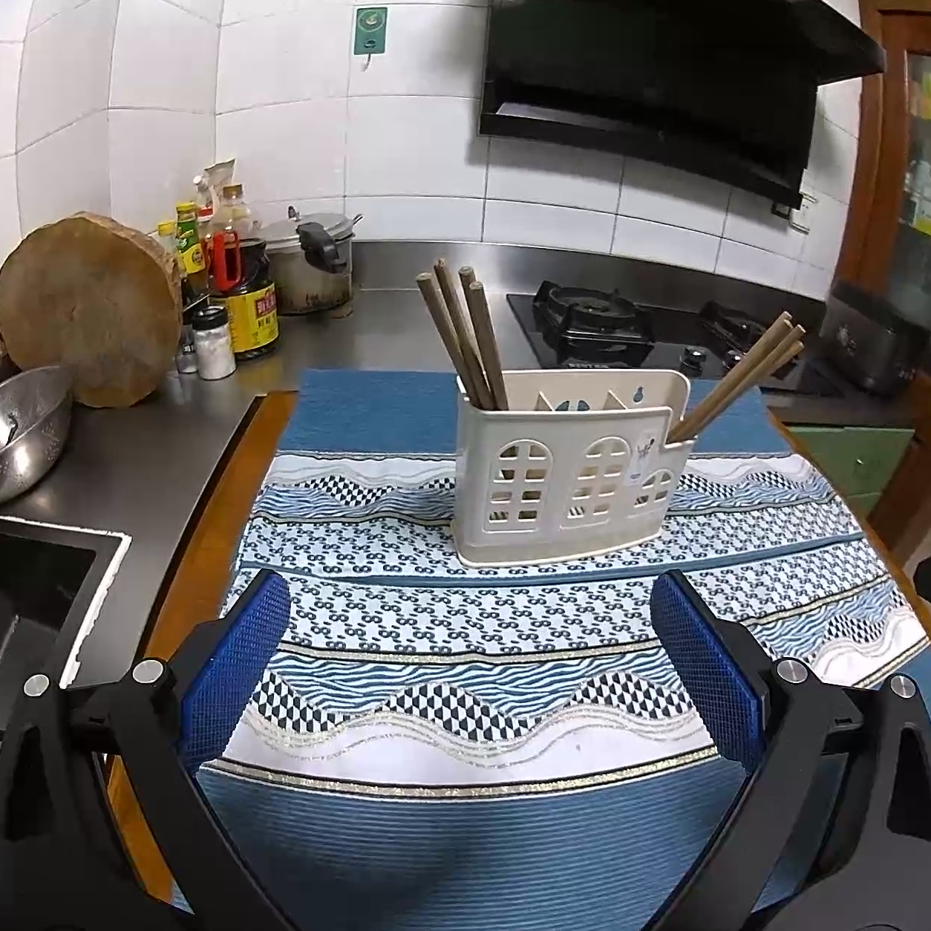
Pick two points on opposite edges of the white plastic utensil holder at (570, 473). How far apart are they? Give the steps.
Physical span ~ 15.4 cm
Opposite edges: (570, 370), (575, 557)
Span in pixels = sqrt((575 - 570)**2 + (557 - 370)**2) = 187 px
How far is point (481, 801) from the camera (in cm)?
21.2
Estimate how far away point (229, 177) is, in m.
0.828
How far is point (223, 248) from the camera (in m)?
0.589
